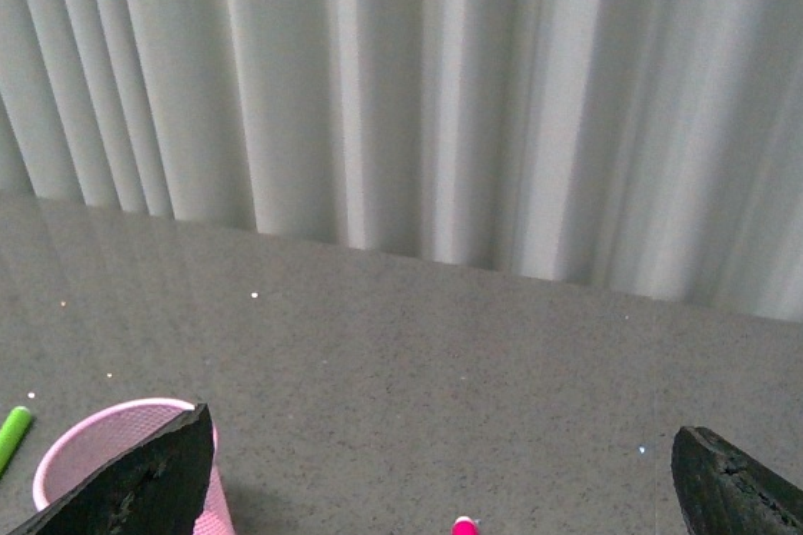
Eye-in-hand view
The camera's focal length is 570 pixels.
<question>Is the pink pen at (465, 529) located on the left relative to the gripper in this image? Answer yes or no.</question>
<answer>no</answer>
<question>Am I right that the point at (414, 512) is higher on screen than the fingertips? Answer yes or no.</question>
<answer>no</answer>
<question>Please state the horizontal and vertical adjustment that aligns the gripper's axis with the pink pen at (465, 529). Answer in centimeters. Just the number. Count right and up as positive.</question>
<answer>3.5, -23.6</answer>
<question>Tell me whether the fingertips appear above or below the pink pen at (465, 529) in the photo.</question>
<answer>above</answer>
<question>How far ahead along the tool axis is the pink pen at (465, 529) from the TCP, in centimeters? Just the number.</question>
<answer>16.9</answer>
